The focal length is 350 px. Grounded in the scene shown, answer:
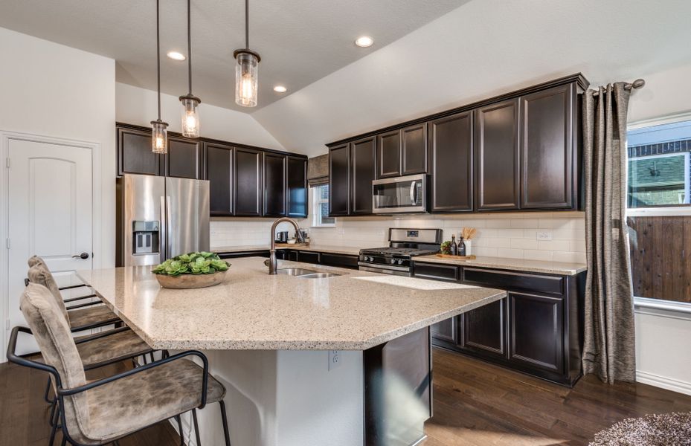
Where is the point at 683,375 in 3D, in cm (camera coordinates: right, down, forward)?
(242, 109, 248)

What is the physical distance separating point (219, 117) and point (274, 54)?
6.29 ft

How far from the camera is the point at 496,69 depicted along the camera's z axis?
306 centimetres

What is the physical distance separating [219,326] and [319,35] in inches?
115

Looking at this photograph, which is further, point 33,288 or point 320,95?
point 320,95

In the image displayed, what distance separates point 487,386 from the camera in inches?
100

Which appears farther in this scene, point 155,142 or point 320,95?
point 320,95

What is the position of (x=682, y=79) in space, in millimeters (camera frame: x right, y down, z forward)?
(2412, -1025, 2480)

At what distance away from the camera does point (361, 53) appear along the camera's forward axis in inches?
138

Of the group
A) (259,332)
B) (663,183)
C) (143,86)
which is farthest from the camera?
(143,86)

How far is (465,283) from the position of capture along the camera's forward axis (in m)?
3.01

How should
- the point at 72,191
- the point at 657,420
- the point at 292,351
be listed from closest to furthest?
the point at 292,351, the point at 657,420, the point at 72,191

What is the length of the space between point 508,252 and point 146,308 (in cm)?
310

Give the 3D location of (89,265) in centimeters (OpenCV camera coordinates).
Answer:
(-264, 44, 358)

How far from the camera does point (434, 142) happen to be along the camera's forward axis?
11.6 ft

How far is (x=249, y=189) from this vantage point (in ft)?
16.3

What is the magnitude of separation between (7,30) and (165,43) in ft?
4.53

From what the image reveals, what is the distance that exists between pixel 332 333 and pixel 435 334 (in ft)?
8.33

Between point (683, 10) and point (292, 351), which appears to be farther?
point (683, 10)

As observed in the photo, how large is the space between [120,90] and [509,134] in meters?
4.37

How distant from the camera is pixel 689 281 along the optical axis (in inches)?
98.5

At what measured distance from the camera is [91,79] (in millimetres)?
3582

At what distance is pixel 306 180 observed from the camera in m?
5.62
